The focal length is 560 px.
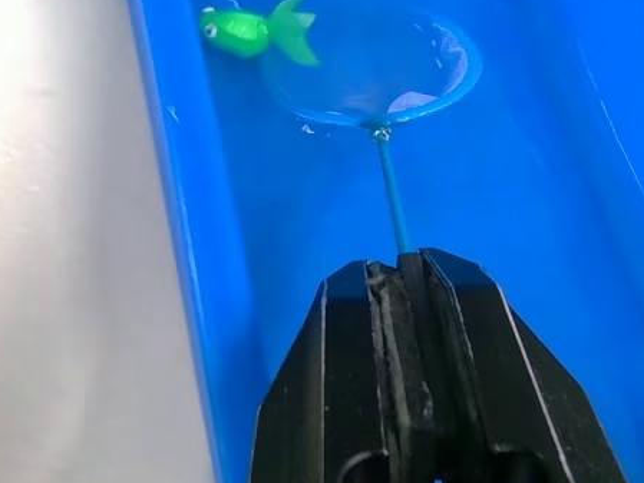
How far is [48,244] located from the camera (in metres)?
0.174

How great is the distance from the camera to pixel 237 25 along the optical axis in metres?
0.183

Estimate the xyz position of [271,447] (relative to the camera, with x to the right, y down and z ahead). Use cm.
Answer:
(-0.5, 2.1, 5.7)

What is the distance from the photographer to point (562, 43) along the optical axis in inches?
9.25

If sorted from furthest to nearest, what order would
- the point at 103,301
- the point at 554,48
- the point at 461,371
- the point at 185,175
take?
the point at 554,48, the point at 103,301, the point at 185,175, the point at 461,371

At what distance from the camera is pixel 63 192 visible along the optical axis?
0.592ft

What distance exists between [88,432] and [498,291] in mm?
131

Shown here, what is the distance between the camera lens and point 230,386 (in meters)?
0.092

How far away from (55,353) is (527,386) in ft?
0.469

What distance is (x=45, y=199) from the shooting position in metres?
0.178

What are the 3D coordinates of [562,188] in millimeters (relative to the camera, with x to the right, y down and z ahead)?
(95, -21, 216)

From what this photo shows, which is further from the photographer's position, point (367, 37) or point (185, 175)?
point (367, 37)

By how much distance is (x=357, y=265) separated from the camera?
84 mm

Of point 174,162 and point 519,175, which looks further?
point 519,175

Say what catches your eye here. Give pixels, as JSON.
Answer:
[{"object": "net", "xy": [370, 66]}]

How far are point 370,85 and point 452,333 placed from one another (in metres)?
0.128

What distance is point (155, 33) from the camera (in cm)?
11.8

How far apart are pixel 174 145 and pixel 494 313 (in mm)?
69
